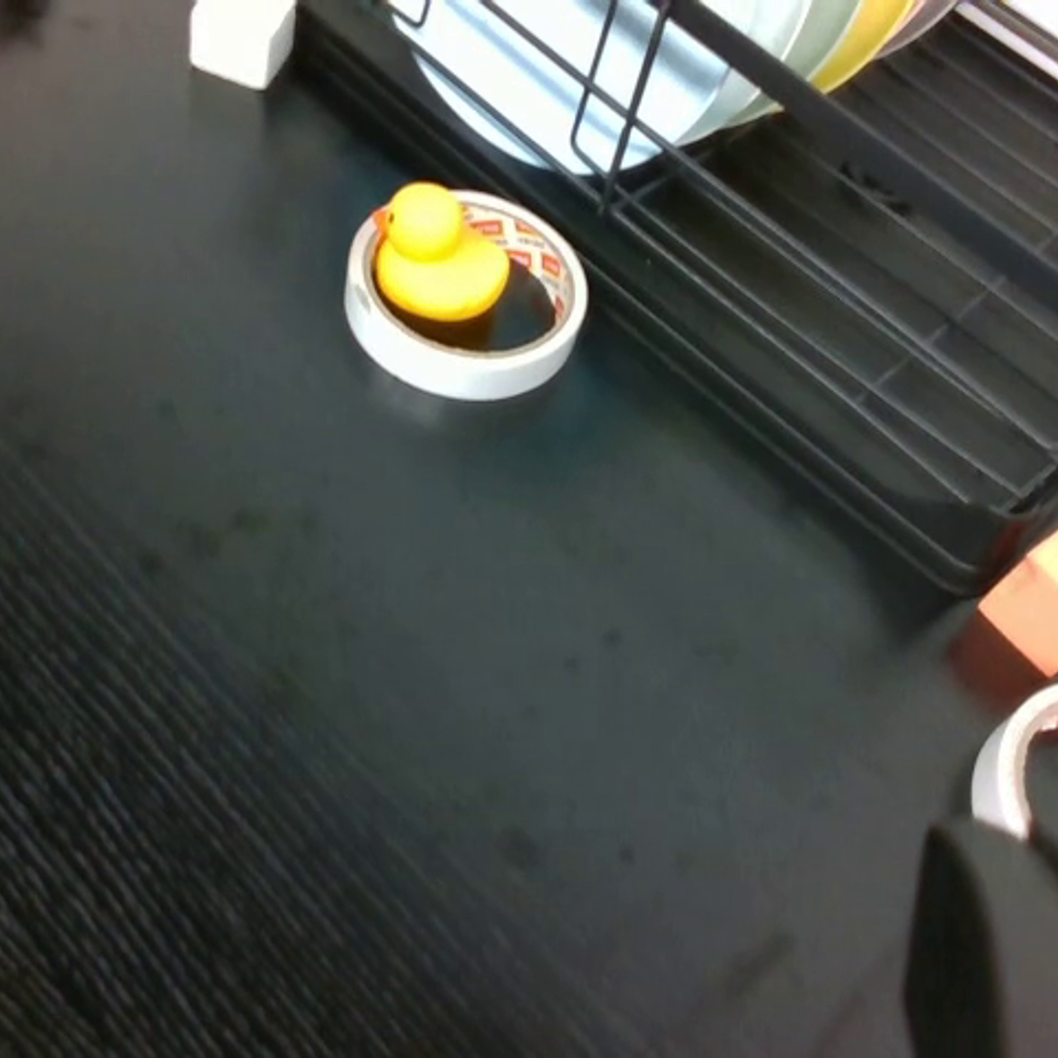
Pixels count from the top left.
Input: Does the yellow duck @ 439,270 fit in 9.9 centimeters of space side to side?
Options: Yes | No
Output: Yes
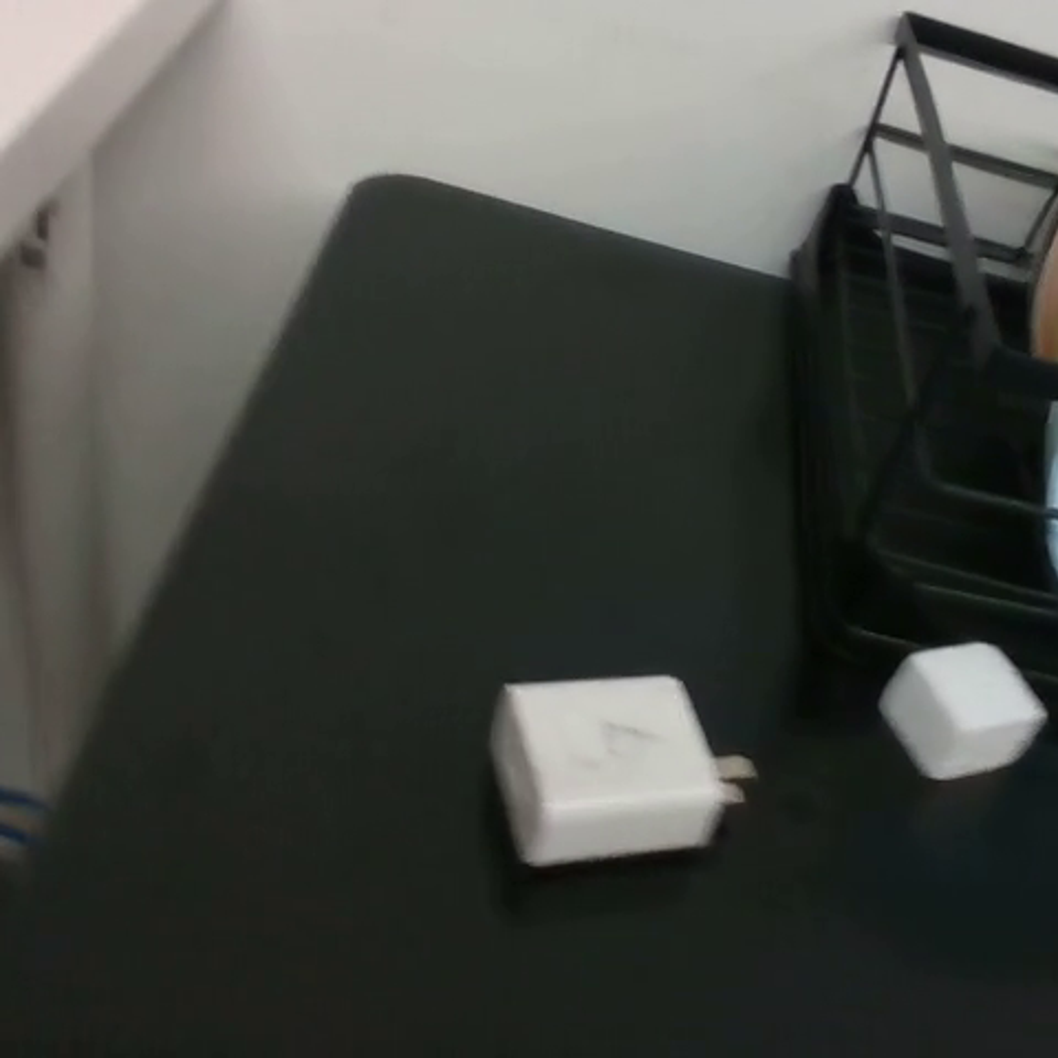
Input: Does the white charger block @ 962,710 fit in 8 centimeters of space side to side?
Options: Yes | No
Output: Yes
